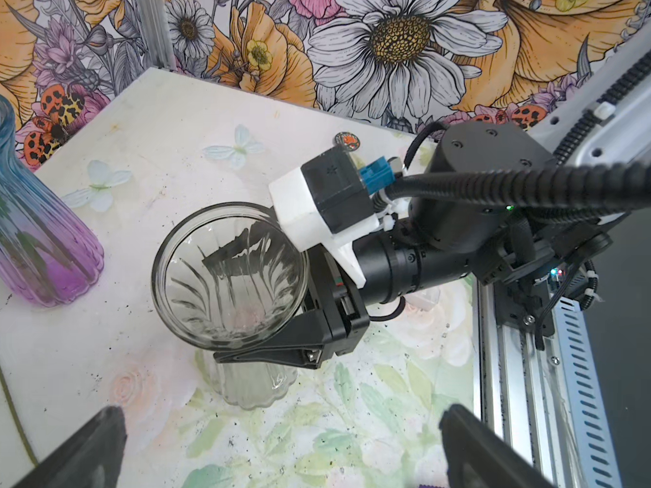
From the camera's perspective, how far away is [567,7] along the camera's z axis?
0.56 meters

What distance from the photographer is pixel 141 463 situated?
30.7cm

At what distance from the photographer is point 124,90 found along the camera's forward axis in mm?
623

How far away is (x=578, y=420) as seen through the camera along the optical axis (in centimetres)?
41.9

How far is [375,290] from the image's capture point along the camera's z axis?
0.24m

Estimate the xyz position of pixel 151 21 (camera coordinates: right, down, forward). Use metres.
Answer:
(-0.381, -0.455, 0.662)

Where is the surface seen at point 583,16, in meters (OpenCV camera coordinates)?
(0.396, -0.332, 0.561)

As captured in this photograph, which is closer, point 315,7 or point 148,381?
point 148,381

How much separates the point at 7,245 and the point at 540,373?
0.62 m

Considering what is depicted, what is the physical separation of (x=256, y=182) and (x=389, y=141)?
0.923 feet

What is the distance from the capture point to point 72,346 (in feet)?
1.15

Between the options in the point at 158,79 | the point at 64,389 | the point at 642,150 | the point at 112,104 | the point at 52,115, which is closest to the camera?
the point at 642,150

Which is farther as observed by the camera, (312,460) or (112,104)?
(112,104)

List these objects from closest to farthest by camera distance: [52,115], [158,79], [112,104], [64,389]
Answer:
[64,389], [52,115], [112,104], [158,79]

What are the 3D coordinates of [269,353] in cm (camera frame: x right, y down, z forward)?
(-4.1, 7.3, 23.0)

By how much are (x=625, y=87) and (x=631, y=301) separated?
427mm

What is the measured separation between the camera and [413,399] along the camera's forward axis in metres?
0.40

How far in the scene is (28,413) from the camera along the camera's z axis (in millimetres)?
308

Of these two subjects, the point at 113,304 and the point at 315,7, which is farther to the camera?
the point at 315,7

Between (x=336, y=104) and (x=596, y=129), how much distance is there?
578mm

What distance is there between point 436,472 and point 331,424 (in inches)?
4.48

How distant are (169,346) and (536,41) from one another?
28.61 inches

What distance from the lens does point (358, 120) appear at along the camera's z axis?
0.77 metres
